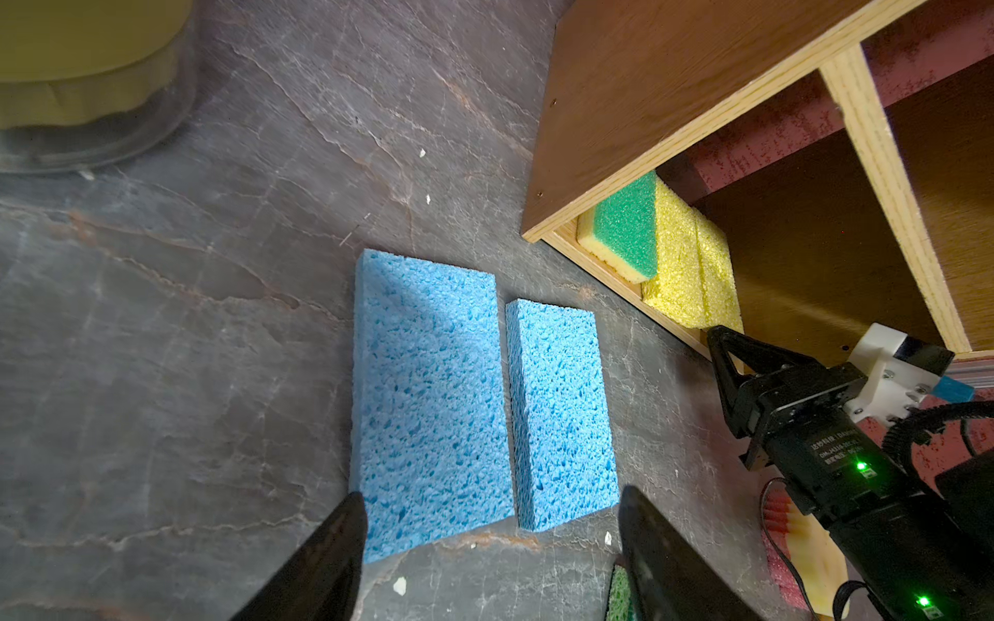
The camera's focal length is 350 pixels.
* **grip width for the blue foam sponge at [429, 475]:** 75 mm
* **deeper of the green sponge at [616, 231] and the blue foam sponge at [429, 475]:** the green sponge
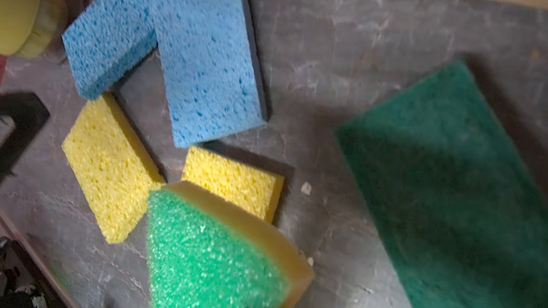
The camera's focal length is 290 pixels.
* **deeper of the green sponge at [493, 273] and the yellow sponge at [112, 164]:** the yellow sponge
